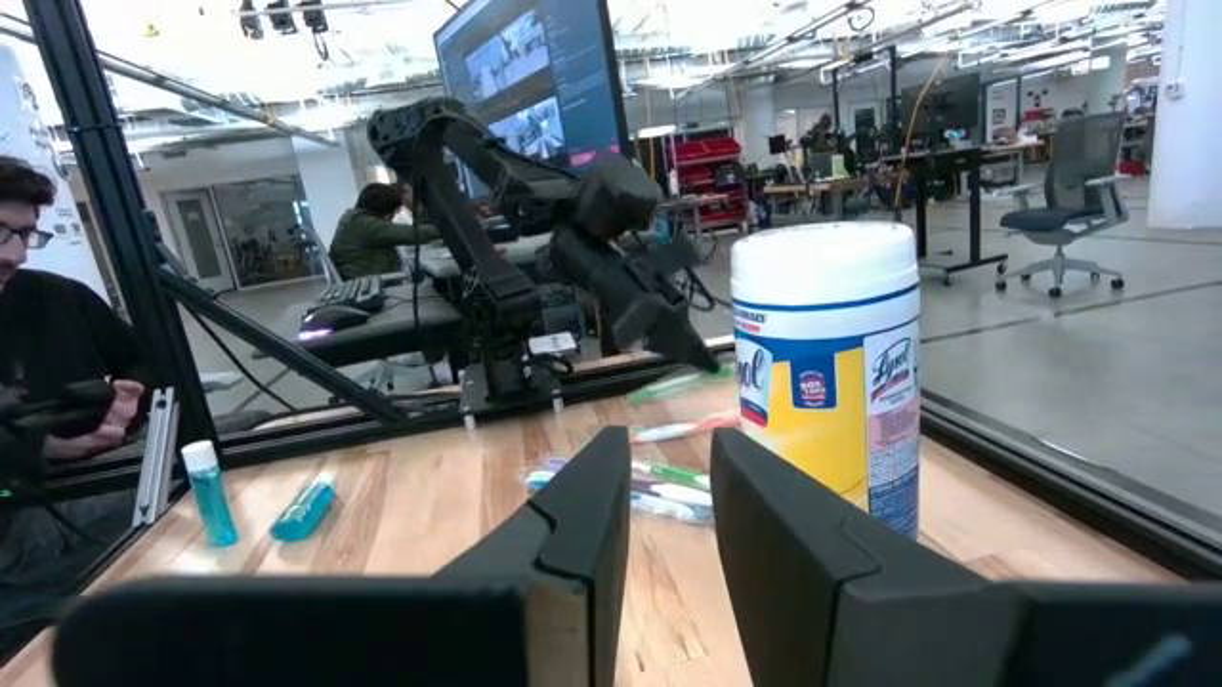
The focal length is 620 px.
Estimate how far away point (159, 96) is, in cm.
451.2
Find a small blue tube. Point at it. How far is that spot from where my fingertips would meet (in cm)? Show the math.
Where the fingertips would meet: pixel (671, 452), depth ≈ 10.9 cm
Small blue tube: pixel (294, 525), depth ≈ 53.3 cm
Forward = object depth - fingertip depth = 53.3 - 10.9 = 42.4 cm
Right of the fingertips ≈ -28.3 cm
Down from the fingertips ≈ 13.6 cm
Total distance = sqrt(forward^2 + right^2 + down^2) = sqrt(42.4^2 + (-28.3)^2 + 13.6^2) = 52.8 cm
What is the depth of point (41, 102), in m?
3.580
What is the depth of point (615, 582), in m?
0.083
